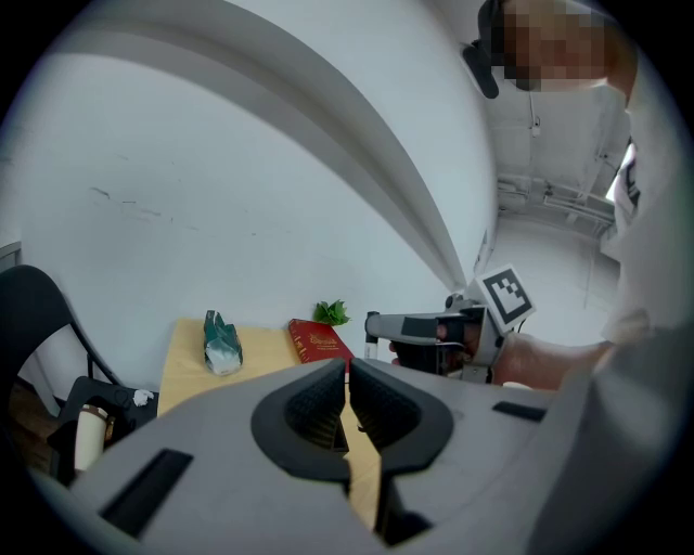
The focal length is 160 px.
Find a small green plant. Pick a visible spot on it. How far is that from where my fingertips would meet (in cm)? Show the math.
Where the fingertips would meet: pixel (357, 351), depth ≈ 11.0 cm
Small green plant: pixel (331, 314), depth ≈ 67.3 cm
Forward = object depth − fingertip depth = 67.3 − 11.0 = 56.3 cm
Right of the fingertips ≈ -7.2 cm
Down from the fingertips ≈ 10.7 cm
Total distance = √(forward² + right² + down²) = √(56.3² + (-7.2)² + 10.7²) = 57.8 cm
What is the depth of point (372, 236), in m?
0.719
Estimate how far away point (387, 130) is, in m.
0.393
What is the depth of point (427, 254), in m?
1.120
